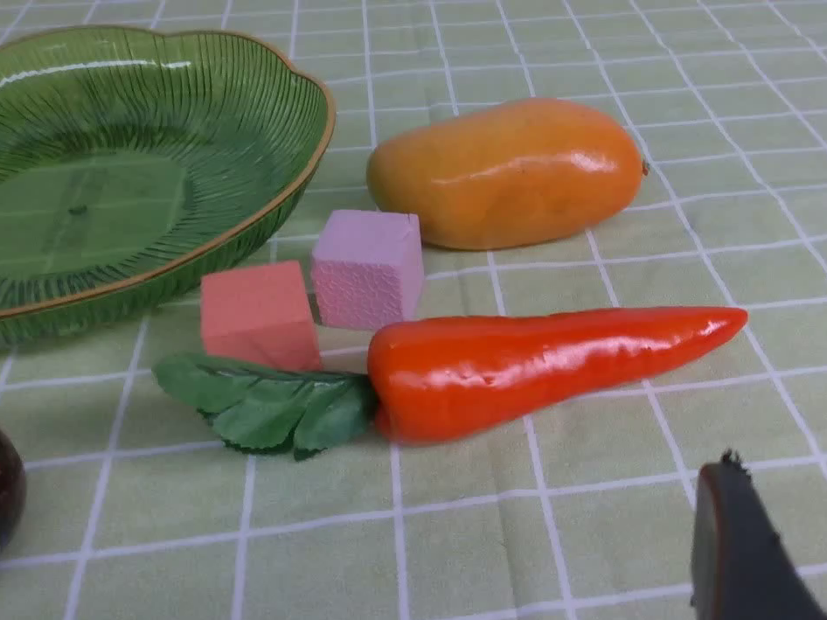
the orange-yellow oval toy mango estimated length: 4.7 inches.
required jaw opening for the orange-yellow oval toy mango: 2.5 inches.
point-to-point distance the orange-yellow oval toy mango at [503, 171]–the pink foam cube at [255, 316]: 4.8 inches.
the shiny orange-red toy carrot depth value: 10.9 inches.
